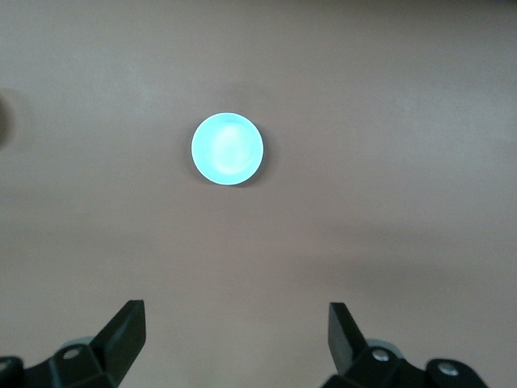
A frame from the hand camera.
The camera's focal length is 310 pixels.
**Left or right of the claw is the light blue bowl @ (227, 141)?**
Left

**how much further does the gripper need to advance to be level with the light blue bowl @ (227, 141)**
Roughly 0.409 m

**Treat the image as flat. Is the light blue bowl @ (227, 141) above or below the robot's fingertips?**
Above

